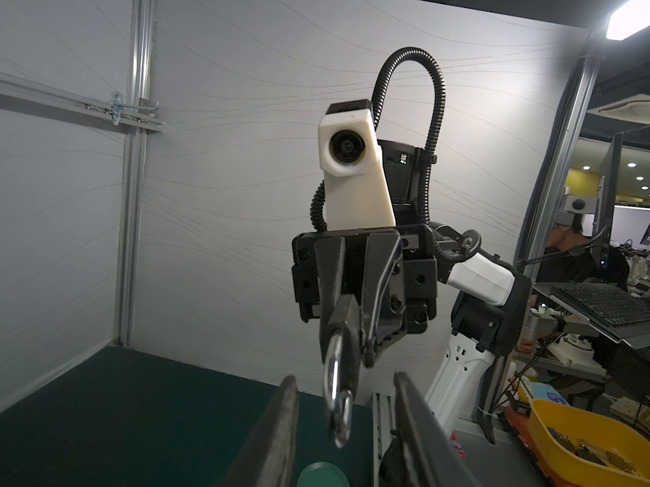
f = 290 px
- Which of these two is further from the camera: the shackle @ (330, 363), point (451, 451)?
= shackle @ (330, 363)
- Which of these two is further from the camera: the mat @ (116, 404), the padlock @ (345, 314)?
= mat
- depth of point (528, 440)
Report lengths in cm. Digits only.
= 67.1
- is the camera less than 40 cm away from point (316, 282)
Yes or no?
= Yes.
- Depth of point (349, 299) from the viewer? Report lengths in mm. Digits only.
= 143
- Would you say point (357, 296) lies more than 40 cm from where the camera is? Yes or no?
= No.
